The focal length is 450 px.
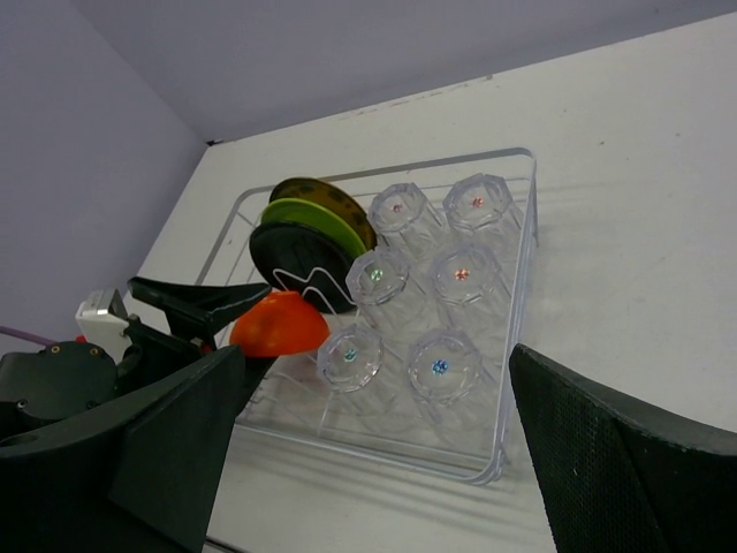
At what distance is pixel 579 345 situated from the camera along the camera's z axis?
1.388 ft

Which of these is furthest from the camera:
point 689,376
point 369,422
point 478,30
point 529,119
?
point 478,30

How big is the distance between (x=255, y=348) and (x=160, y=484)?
37.3 cm

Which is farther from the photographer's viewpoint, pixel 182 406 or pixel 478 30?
pixel 478 30

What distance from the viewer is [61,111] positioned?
31.49 inches

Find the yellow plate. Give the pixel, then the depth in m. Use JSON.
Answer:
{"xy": [324, 199], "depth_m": 0.500}

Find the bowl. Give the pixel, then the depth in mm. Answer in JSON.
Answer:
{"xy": [278, 326], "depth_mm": 459}

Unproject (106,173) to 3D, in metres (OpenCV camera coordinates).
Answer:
(-0.525, -0.214, 0.868)

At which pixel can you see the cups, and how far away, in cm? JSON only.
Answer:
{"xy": [440, 366], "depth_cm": 34.9}

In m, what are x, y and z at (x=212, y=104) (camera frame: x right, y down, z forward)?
(-0.356, -0.385, 0.967)

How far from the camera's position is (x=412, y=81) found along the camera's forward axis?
79.8 centimetres

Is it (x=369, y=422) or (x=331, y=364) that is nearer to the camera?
(x=331, y=364)

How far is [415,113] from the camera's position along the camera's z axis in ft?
2.37

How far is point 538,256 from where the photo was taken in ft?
1.61

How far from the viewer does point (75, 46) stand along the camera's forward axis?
820 millimetres

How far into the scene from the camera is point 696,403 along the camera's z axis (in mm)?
359

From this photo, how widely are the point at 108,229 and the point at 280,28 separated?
497 mm

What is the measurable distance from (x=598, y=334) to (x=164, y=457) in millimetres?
412

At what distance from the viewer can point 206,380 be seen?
116 mm

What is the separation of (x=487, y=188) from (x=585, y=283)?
0.461 feet
